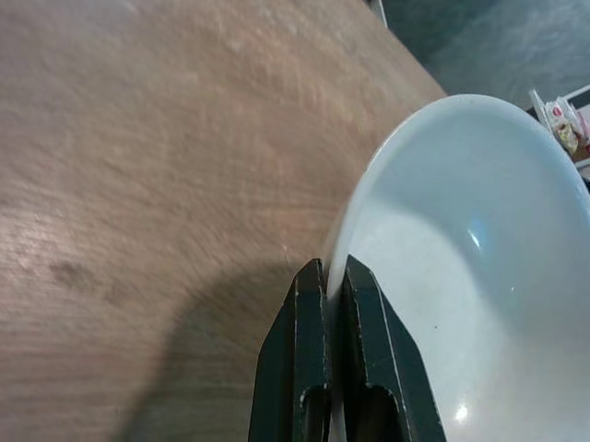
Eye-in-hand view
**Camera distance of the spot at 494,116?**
119mm.

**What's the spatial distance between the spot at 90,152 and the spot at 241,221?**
~74mm

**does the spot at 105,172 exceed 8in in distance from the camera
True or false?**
False.

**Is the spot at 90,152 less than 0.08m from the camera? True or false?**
False.

